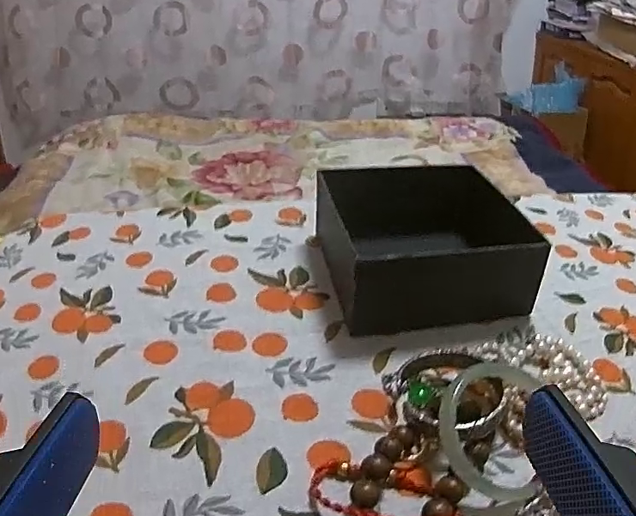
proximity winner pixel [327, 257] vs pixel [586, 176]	pixel [327, 257]
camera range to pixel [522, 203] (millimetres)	481
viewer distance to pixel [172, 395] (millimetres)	274
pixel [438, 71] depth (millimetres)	2165
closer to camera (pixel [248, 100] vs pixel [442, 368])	pixel [442, 368]
